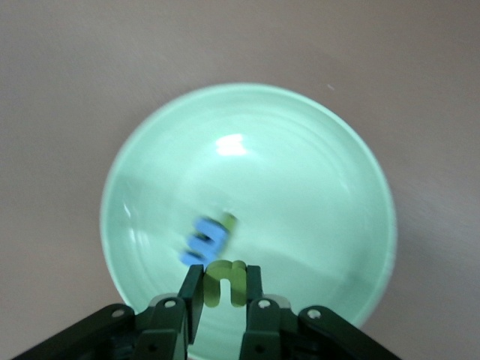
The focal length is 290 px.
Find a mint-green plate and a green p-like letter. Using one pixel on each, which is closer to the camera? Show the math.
Mint-green plate: pixel (257, 153), depth ≈ 21.0 cm
Green p-like letter: pixel (220, 269), depth ≈ 14.5 cm
Depths: 14.5 < 21.0
Closer: green p-like letter
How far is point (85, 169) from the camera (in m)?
0.226
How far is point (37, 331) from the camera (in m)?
0.245
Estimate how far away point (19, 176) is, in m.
0.231
